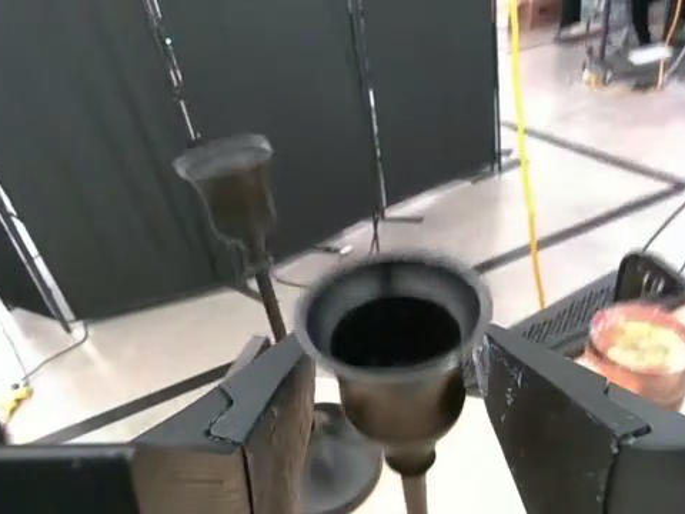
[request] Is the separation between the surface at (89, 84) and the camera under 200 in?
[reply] yes
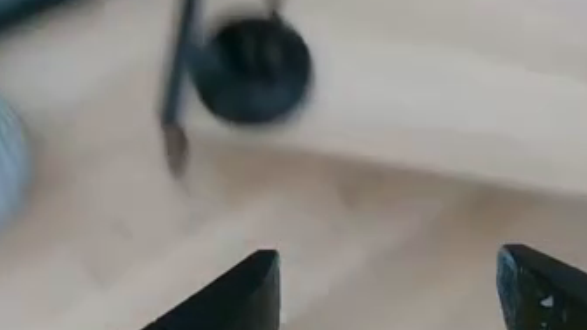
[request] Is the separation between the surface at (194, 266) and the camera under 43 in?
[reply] yes
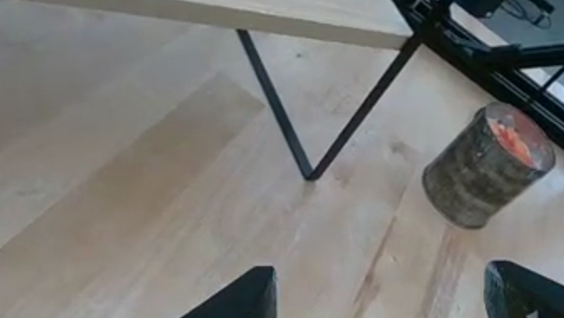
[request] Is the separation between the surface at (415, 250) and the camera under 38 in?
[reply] yes
